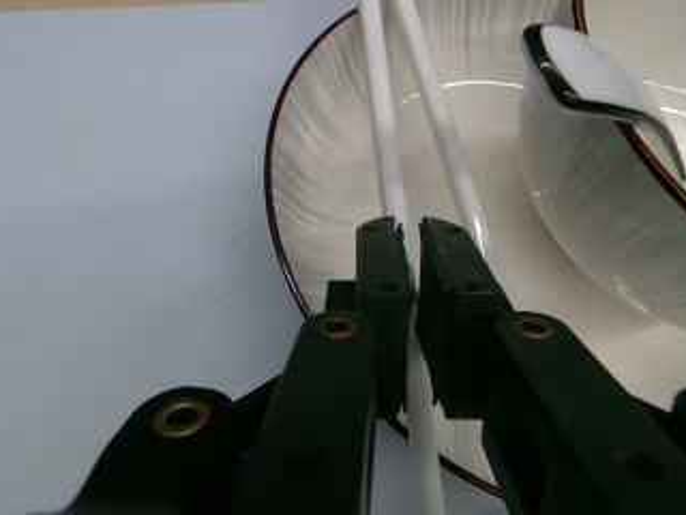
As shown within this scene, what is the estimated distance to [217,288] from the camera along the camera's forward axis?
14.3 centimetres

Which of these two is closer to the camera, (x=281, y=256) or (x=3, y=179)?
(x=281, y=256)

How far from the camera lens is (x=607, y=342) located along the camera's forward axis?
0.14 m

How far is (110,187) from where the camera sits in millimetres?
153

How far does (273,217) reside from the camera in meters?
0.12

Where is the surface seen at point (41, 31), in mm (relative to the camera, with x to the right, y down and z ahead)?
(-109, -82, 176)

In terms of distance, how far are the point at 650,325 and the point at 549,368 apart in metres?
0.11

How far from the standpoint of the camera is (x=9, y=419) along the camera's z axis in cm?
12.2

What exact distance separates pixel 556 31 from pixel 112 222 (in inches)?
5.19

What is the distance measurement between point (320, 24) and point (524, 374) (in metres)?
0.18

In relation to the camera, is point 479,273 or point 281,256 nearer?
point 479,273

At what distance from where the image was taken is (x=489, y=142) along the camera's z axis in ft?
0.56

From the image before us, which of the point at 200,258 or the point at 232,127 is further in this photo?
the point at 232,127

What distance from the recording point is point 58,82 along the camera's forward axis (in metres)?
0.17

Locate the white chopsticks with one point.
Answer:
(391, 162)

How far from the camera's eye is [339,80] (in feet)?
0.50

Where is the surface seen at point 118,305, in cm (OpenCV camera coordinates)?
(-6.4, 1.4, 13.7)

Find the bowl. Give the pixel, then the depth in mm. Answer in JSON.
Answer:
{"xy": [676, 215], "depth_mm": 83}

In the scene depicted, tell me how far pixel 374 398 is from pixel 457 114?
136 millimetres

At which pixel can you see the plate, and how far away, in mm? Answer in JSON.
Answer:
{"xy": [324, 181], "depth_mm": 146}
